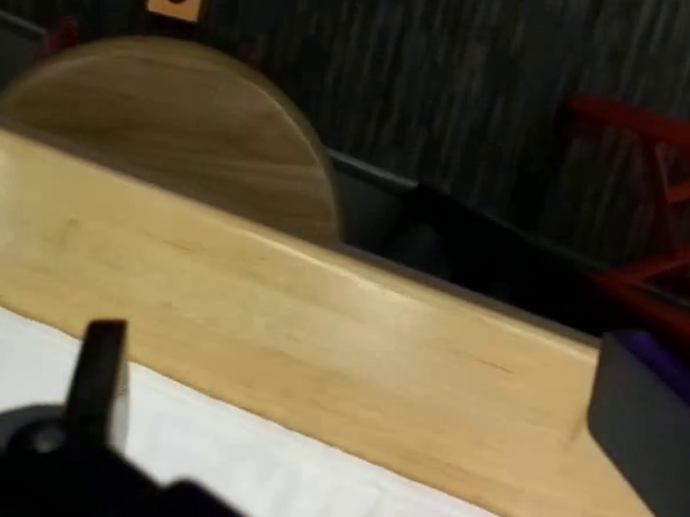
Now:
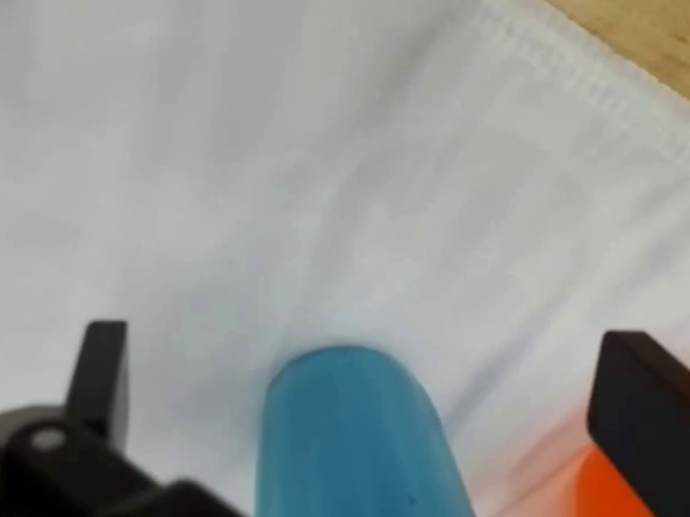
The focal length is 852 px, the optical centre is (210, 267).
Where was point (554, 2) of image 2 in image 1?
[178, 377]
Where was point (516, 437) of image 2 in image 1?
out of view
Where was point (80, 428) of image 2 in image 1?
on the gripper
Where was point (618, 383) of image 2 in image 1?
on the gripper
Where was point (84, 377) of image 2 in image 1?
on the gripper
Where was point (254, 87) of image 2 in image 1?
hidden
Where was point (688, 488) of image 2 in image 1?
on the gripper
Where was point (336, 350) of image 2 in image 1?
out of view
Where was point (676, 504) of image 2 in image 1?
on the gripper
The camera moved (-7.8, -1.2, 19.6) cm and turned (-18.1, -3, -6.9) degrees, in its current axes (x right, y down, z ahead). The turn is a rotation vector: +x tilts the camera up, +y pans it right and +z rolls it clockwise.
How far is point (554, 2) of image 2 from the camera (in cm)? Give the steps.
Match in image 1: (178, 377)
Lens distortion: small
Corrected for the turn = (178, 377) rotated by (18.1, 3, 6.9) degrees = (226, 104)
Parallax in x = 226 − 554 = -328 px
Pixels from centre = 226 − 210 = 16 px
Depth = (focal length × move right − pixels from centre × move ahead) ÷ parallax = (852 × (-7.8) − 16 × 19.6) ÷ (-328) = (-6645.6 − 313.6) ÷ (-328) = -6959.2 ÷ (-328) = 21.2 cm
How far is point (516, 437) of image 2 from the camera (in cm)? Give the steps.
Match in image 1: out of view, so can't triangulate
Depth by eye ≈ 28.9 cm
